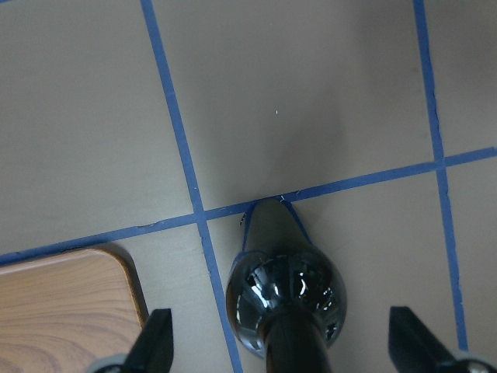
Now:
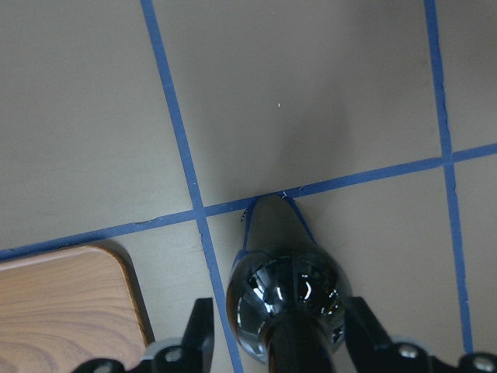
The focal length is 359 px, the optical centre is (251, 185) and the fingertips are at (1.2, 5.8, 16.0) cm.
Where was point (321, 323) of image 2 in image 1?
[315, 318]
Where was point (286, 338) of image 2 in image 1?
[282, 332]
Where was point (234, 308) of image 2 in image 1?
[233, 307]
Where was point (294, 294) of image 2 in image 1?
[290, 290]
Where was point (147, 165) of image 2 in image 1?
[150, 171]
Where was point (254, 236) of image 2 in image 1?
[252, 237]
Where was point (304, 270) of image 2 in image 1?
[300, 268]
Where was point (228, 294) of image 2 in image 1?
[228, 294]
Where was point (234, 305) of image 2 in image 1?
[234, 303]
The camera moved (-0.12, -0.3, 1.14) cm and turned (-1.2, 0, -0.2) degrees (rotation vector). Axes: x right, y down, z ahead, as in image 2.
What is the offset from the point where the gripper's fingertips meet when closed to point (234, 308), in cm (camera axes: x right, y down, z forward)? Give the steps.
In image 1: (233, 307)
Lens distortion: small, but the shift is too small to rely on once the turn is undone
Depth: about 19.6 cm
Right of the camera = (x - centre x) * depth / focal length = (234 - 251) * 19.6 / 359 = -0.9 cm
Down from the camera = (y - centre y) * depth / focal length = (308 - 185) * 19.6 / 359 = 6.7 cm
From the fingertips = (right, down, depth) - fingertips = (-0.9, 6.7, 19.6) - (1.2, 5.8, 16.0) = (-2.1, 0.9, 3.6) cm
If I closed now, would that point be between the fingertips? no
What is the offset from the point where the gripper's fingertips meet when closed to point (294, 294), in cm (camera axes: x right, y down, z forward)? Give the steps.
In image 1: (290, 290)
Lens distortion: small
Without the rotation = (290, 290) rotated by (1.2, 0, 0.2) degrees = (289, 282)
Shift in y = 282 - 294 = -12 px
Pixels from centre = 282 - 185 = 97 px
Depth = (focal length * move down - pixels from centre * move ahead) / shift = (359 * (-0.3) - 97 * 1.14) / (-12) = (-107.7 - 110.58) / (-12) = -218.28 / (-12) = 18.2 cm
Right of the camera = (x - centre x) * depth / focal length = (294 - 251) * 18.2 / 359 = 2.2 cm
Down from the camera = (y - centre y) * depth / focal length = (294 - 185) * 18.2 / 359 = 5.5 cm
From the fingertips = (right, down, depth) - fingertips = (2.2, 5.5, 18.2) - (1.2, 5.8, 16.0) = (1.0, -0.3, 2.2) cm
If I closed now, would that point be between the fingertips? no
